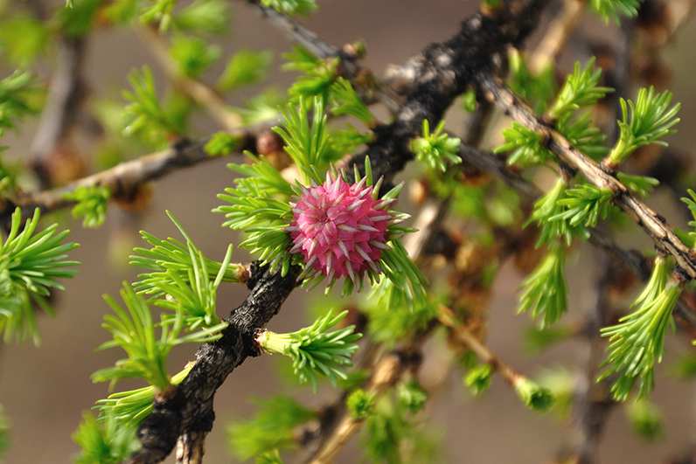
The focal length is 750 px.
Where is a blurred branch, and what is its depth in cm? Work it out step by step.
Location: (122, 176)
Edge pixels: (0, 213), (254, 135)
Span in the image = √((254 − 0)² + (213 − 135)²) = 266 px
True span ≈ 4.2 cm
Distance = focal length × true span ÷ span in the image = 750 × 4.2 ÷ 266 = 11.8 cm
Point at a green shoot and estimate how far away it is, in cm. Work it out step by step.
Location: (641, 335)
Edge pixels: (618, 398), (667, 259)
Span in the image = √((667 − 618)² + (398 − 259)²) = 147 px
True span ≈ 1.9 cm
Distance = focal length × true span ÷ span in the image = 750 × 1.9 ÷ 147 = 9.7 cm
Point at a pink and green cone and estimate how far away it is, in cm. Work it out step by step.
Location: (342, 231)
Edge pixels: (310, 286), (370, 185)
Span in the image = √((370 − 310)² + (286 − 185)²) = 117 px
True span ≈ 1.4 cm
Distance = focal length × true span ÷ span in the image = 750 × 1.4 ÷ 117 = 9.0 cm
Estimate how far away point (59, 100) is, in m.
0.169
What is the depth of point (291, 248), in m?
0.089
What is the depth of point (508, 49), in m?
0.114
